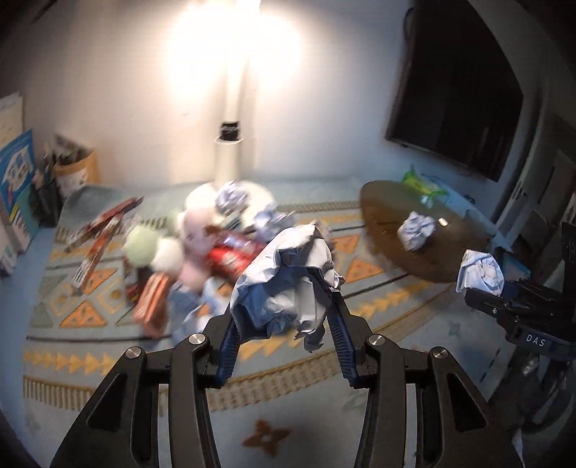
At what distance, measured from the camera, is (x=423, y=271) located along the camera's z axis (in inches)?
9.84

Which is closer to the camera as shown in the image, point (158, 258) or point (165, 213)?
point (158, 258)

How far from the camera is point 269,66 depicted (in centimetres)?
30.6

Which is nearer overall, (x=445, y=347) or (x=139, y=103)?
(x=445, y=347)

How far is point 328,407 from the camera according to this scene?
0.163 metres

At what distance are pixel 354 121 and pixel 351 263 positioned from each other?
333 millimetres

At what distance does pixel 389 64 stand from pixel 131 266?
61.9 cm

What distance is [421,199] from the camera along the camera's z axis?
1.217 ft

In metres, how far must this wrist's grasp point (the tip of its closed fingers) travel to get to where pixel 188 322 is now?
0.109

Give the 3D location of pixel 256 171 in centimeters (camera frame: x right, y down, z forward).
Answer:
(-6.1, -14.5, 44.8)

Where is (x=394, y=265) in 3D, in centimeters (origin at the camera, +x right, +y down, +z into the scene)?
(17.6, 4.2, 32.8)

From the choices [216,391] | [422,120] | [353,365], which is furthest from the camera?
[422,120]

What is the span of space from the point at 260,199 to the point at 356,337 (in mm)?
324

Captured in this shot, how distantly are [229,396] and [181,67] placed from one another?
0.459 metres

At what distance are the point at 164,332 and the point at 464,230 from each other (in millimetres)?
519

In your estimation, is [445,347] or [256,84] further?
[256,84]

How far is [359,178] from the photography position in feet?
1.805

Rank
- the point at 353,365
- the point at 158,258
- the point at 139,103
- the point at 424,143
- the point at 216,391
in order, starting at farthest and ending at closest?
the point at 424,143 > the point at 139,103 > the point at 158,258 > the point at 216,391 > the point at 353,365

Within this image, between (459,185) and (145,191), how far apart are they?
3.675 feet

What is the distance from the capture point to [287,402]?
16.3cm

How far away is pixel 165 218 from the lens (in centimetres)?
32.5

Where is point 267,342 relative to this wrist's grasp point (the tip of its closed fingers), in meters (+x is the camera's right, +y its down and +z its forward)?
(-0.018, 0.070, 0.079)

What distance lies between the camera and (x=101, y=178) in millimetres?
312

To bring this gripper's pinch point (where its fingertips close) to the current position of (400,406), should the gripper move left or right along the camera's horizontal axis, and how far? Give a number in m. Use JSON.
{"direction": "right", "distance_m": 0.032}

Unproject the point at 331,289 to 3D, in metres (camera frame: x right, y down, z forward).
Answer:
(0.021, 0.023, 0.099)

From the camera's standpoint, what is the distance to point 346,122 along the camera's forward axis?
433mm

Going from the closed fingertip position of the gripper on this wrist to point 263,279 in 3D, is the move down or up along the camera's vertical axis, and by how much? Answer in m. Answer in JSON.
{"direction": "up", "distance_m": 0.019}
